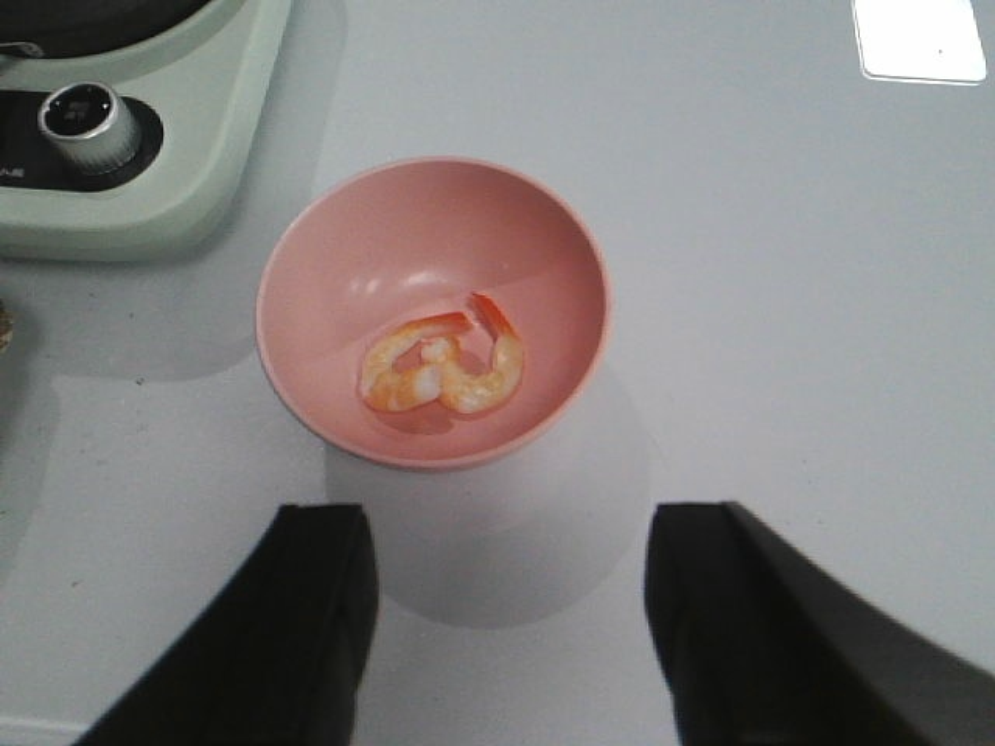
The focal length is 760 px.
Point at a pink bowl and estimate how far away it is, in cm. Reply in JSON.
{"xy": [395, 247], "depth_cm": 33.8}
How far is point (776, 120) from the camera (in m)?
0.404
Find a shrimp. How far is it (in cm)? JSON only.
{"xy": [392, 389], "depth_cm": 31.9}
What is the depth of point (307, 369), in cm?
31.1
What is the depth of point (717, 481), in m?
0.320
